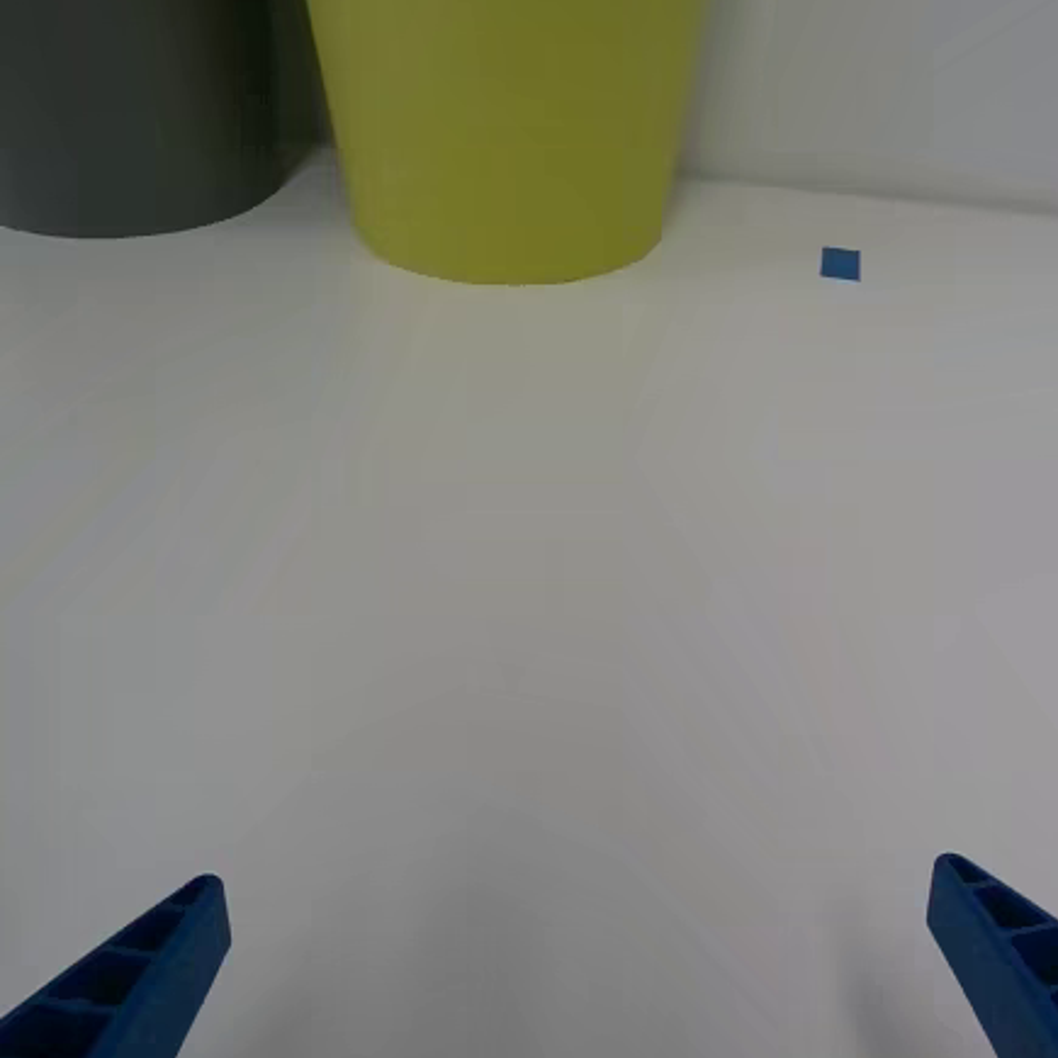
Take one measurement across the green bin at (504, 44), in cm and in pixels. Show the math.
True size ≈ 16.3 cm
Edge pixels: (319, 60), (694, 60)
Size in the image = 694 − 319 = 375 px
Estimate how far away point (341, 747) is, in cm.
23.6
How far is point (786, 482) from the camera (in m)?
0.330
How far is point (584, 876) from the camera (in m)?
0.212
